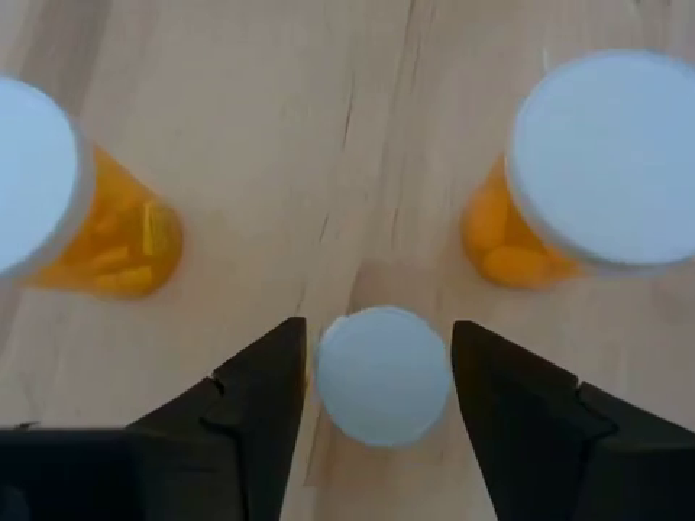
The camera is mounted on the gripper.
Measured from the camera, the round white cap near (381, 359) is 8.8 centimetres away.
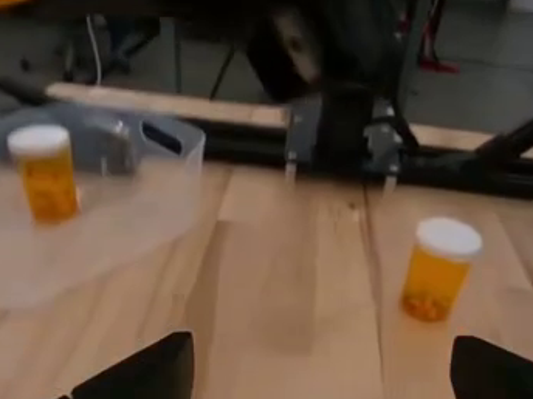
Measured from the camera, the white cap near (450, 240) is 34.8 centimetres away.
